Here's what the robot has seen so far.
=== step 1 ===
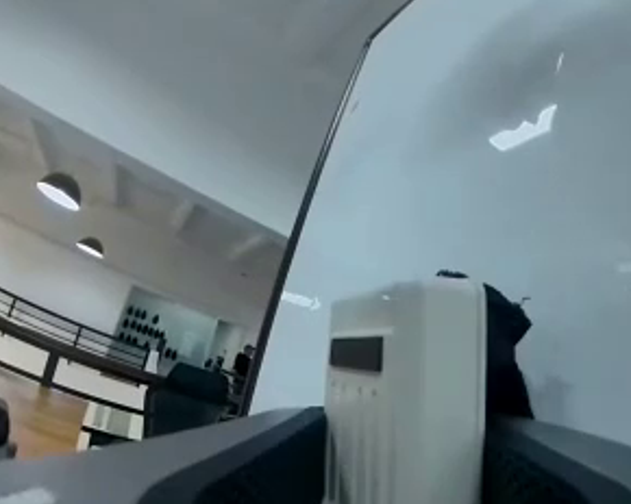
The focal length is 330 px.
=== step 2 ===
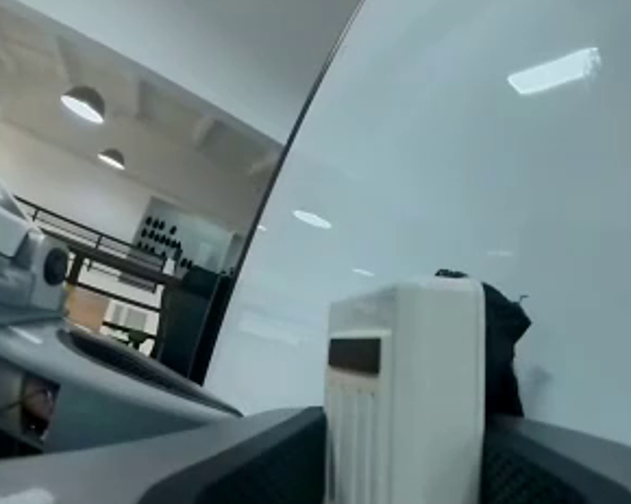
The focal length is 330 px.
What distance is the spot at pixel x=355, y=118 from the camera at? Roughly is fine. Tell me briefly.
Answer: Maybe 33 cm.
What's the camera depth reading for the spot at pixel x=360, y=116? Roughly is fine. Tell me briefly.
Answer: Looks like 33 cm.
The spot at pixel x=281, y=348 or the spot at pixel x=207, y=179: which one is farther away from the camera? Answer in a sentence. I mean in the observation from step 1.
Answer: It would be the spot at pixel x=207, y=179.
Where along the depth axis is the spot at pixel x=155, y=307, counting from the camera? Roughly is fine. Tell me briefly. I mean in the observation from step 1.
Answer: Looks like 684 cm.
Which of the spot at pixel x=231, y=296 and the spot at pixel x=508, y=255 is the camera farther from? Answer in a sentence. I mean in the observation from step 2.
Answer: The spot at pixel x=231, y=296 lies farther out.
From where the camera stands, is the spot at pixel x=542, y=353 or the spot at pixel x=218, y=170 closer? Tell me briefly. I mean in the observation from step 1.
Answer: Closer: the spot at pixel x=542, y=353
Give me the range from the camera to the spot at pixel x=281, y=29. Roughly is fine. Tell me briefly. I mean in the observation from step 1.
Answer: Close to 241 cm.
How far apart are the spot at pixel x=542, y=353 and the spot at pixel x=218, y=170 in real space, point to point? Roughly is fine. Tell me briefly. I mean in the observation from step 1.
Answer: Just about 261 cm.
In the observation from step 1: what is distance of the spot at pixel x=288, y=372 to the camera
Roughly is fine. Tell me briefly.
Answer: Roughly 29 cm.
